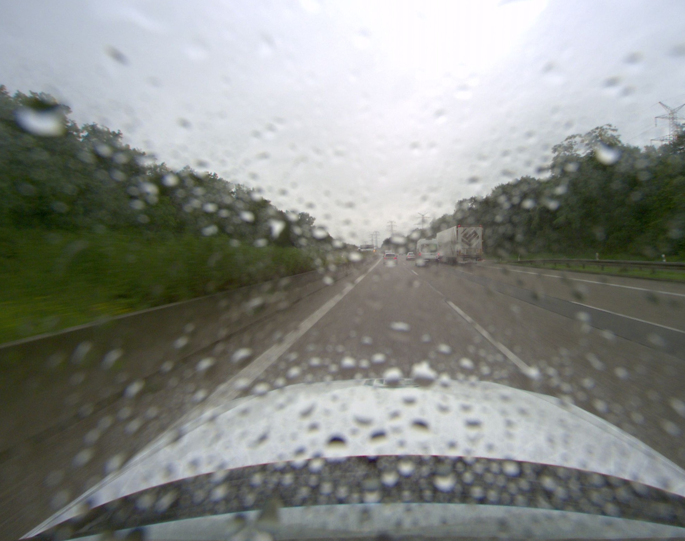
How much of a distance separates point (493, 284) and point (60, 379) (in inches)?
1223

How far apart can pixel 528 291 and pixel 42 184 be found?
43.2 metres

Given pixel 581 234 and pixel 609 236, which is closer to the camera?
pixel 609 236

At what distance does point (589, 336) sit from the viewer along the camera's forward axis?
5366mm

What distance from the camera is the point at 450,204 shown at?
99.9 feet

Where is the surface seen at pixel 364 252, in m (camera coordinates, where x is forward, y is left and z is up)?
(46.30, -3.37, 2.52)

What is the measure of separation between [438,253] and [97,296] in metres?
27.9

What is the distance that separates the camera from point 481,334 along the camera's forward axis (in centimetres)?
594

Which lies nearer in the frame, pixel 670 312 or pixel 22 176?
pixel 670 312

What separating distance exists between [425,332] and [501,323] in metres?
1.79

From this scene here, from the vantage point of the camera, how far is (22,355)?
10.7 feet

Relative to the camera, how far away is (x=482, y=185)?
29.4 meters

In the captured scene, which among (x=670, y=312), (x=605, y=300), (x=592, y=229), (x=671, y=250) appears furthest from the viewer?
(x=592, y=229)

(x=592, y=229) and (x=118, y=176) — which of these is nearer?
(x=592, y=229)

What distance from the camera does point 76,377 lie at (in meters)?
3.86

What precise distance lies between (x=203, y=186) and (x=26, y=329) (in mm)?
73658

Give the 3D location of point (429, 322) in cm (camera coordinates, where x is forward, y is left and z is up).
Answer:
(718, -193, -110)

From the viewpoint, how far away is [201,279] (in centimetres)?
636

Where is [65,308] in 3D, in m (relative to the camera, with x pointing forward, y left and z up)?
(4.96, 3.52, -0.46)

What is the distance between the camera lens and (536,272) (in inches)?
799

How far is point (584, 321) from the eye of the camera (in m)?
6.59

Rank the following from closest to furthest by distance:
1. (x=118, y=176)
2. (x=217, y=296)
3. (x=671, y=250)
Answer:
(x=217, y=296)
(x=671, y=250)
(x=118, y=176)

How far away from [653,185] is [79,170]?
64716 mm
